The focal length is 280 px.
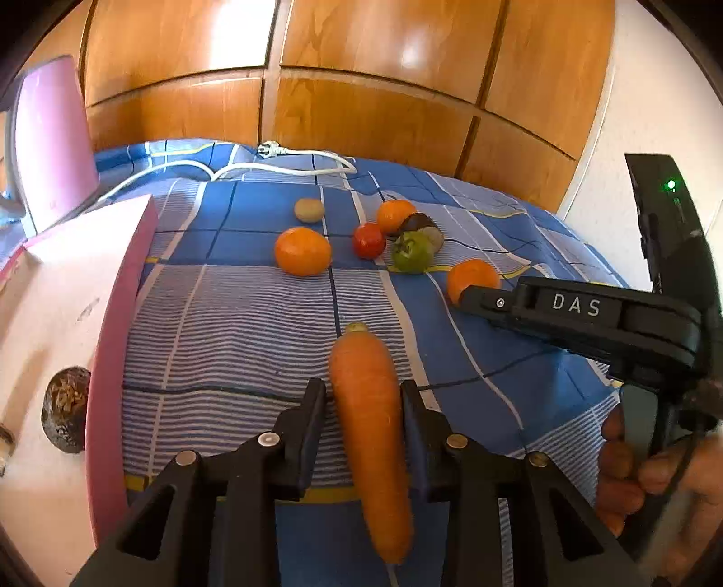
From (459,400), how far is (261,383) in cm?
10.0

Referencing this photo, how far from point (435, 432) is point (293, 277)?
0.140m

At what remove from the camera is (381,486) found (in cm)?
8.8

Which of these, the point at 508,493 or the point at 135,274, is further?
the point at 135,274

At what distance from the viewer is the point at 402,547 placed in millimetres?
74

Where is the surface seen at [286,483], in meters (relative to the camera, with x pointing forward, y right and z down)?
(0.063, -0.020, 0.045)

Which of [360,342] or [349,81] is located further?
[349,81]

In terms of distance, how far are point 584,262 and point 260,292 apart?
50.3cm

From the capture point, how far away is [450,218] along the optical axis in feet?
1.061

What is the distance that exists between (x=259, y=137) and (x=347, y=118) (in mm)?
155

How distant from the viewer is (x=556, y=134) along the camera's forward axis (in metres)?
0.432

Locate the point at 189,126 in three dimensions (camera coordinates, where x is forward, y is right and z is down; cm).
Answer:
(32.1, -28.5, -31.7)

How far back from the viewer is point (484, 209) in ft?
1.267

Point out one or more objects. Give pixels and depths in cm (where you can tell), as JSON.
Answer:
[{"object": "small kiwi", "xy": [310, 210], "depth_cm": 24.1}, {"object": "red tomato", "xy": [369, 240], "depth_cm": 20.9}, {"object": "pink-rimmed white box", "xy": [118, 316]}, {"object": "pink chair", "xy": [50, 140]}, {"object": "long orange carrot", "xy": [368, 429], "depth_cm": 9.9}, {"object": "halved dark avocado", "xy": [423, 228], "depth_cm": 21.8}]

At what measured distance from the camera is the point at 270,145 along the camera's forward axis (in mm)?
378

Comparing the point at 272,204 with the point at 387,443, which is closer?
the point at 387,443

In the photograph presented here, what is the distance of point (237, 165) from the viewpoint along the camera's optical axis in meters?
0.253

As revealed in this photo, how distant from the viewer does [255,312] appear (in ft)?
0.512
